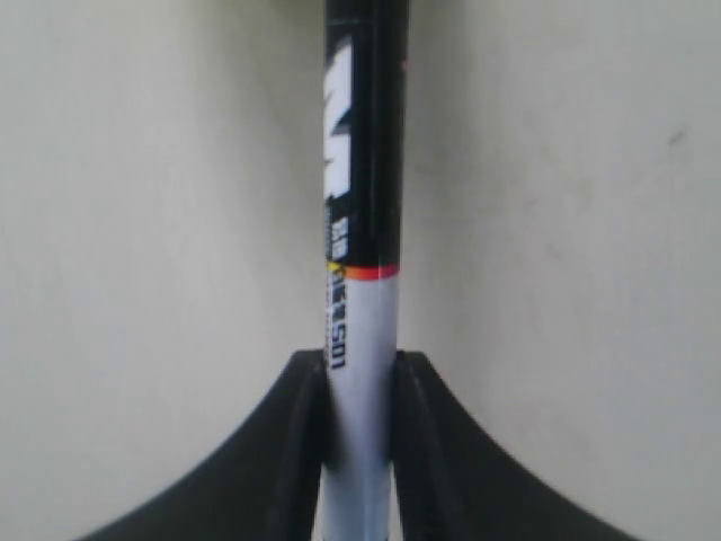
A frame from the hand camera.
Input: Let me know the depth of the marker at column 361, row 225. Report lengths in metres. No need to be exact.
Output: 0.09 m
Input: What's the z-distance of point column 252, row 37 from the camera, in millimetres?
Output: 144 mm
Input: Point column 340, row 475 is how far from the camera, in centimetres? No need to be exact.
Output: 10 cm
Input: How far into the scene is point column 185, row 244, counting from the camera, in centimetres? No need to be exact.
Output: 18 cm
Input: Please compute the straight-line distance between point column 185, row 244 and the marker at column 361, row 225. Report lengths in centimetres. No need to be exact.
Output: 11 cm
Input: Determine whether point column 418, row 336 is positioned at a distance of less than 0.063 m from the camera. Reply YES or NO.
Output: NO
